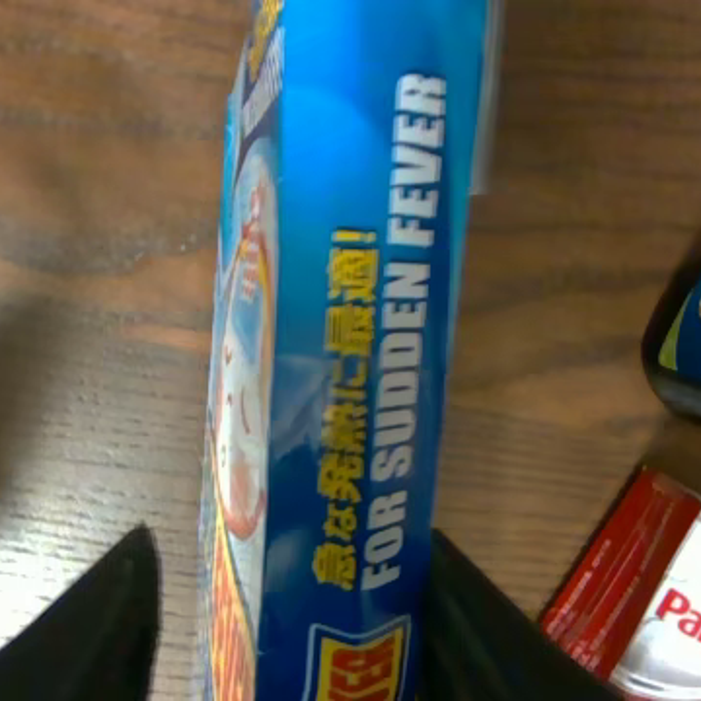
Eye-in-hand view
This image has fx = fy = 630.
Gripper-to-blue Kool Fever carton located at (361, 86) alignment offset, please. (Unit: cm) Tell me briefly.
Translate 0.9 cm to the right and 6.8 cm up.
